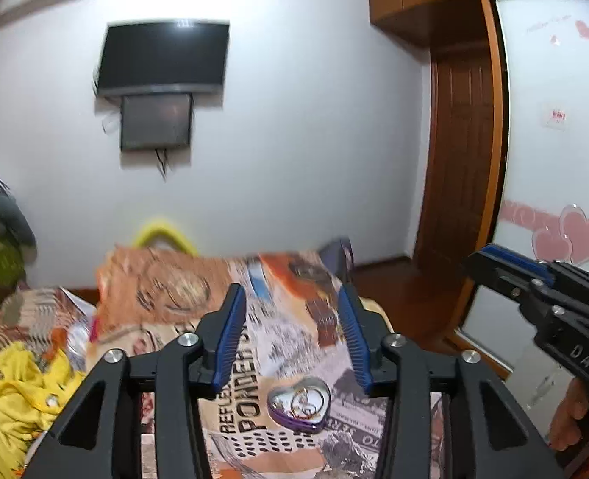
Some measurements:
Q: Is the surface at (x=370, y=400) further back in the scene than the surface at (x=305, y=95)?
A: No.
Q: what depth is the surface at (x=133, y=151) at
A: 3.8 feet.
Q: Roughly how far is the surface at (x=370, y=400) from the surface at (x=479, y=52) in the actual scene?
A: 7.5 feet.
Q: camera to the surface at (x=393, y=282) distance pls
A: 6.7 feet.
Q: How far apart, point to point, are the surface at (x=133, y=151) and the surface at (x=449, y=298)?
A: 7.8 feet.
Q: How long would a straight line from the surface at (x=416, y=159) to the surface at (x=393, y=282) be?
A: 3.6 feet.
